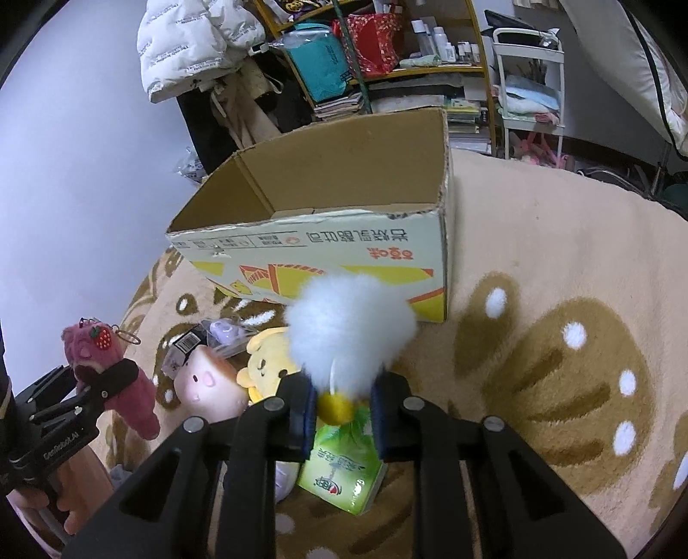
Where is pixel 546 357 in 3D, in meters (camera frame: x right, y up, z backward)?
(0.150, -0.053, -0.148)

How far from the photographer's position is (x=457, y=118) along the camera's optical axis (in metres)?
0.74

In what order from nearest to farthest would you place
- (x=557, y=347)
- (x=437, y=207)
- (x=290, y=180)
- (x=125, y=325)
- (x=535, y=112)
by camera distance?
(x=437, y=207)
(x=557, y=347)
(x=290, y=180)
(x=125, y=325)
(x=535, y=112)

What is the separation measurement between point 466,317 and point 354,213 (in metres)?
0.13

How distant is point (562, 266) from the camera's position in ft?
0.58

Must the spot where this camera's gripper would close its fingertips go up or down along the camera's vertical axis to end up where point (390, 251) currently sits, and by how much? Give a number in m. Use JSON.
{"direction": "up", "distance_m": 0.055}

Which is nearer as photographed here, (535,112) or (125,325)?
(125,325)

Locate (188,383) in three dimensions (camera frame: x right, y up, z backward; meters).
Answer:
(-0.132, -0.084, -0.188)

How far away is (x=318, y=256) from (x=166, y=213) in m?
1.24

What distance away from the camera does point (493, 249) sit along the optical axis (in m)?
0.21

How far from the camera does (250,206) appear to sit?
315mm

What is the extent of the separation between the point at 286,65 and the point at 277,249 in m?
1.19

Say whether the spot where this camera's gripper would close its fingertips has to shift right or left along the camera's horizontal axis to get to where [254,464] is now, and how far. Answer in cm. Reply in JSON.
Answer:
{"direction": "left", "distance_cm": 2.3}

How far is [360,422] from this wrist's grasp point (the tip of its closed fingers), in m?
0.06

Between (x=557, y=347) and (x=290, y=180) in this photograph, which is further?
(x=290, y=180)

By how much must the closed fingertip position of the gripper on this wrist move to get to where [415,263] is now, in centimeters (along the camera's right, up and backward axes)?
(3.9, 4.9, -1.3)

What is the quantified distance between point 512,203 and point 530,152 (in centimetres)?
78.0

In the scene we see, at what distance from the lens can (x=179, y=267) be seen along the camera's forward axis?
0.41 meters

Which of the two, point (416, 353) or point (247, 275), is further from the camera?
point (247, 275)

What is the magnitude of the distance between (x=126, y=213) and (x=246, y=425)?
50.64 inches

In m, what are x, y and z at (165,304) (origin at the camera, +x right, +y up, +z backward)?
(-0.281, -0.030, -0.352)

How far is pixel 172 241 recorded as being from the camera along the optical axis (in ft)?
0.69

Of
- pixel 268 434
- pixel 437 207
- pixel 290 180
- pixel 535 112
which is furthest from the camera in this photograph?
pixel 535 112

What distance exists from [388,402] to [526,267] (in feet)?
0.62

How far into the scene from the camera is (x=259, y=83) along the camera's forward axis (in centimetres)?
80.7

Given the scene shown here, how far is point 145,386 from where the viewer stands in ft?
0.55

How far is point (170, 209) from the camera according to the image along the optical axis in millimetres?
1038
